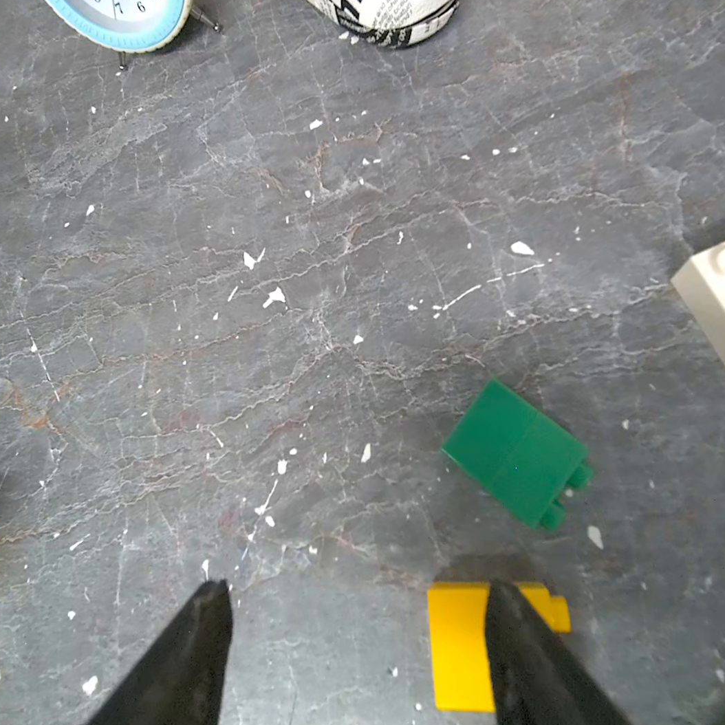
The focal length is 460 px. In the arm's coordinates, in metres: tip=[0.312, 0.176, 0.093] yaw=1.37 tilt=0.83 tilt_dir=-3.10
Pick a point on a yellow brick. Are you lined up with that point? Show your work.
Yellow brick: at (458, 647)
Where the gripper would land, going straight down: (420, 564)
Gap right in the picture ≈ 0.013 m
Gap up in the picture ≈ -0.021 m
Picture right, in the arm's axes = (cos(yaw), sin(yaw)) = (cos(1.37), sin(1.37)) = (0.199, 0.980)
Picture up, in the arm's axes = (-sin(yaw), cos(yaw)) = (-0.980, 0.199)
Move = gap right × picture right + gap up × picture up = 0.013 × (0.199, 0.980) + (-0.021) × (-0.980, 0.199) = (0.023, 0.009) m
Goal = tip + move = (0.312, 0.176) + (0.023, 0.009) = (0.335, 0.185) m
Length of the move = √(0.023² + 0.009²) = 0.025 m
Lined up (within 0.02 m)? 0.025 ≥ 0.02, so no
